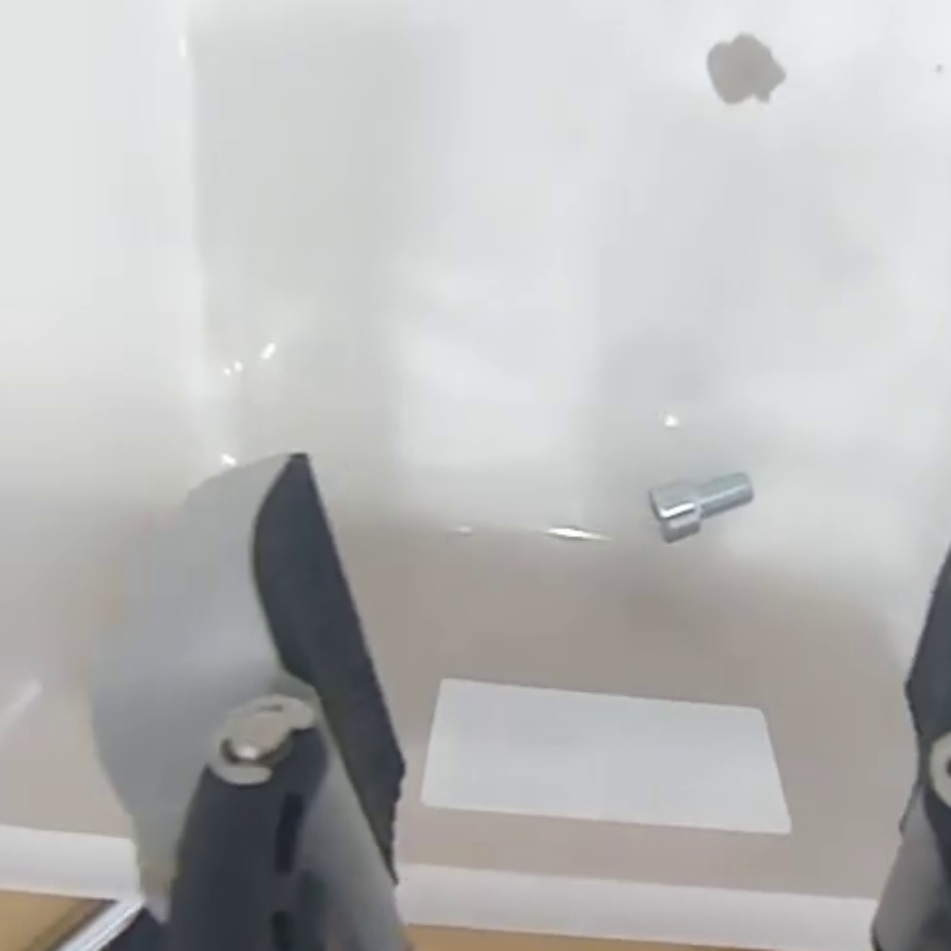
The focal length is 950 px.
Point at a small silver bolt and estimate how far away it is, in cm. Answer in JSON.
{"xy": [703, 506], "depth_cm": 20.9}
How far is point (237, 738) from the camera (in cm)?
9.1
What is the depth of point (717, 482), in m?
0.209
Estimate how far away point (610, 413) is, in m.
0.202
